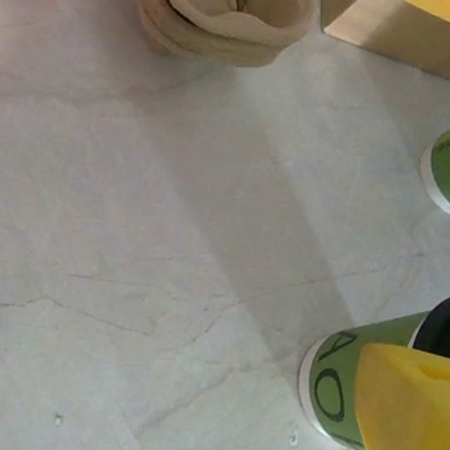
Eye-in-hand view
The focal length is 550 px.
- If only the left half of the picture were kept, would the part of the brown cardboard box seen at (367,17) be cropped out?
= yes
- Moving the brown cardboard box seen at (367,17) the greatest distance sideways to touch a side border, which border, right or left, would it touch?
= left
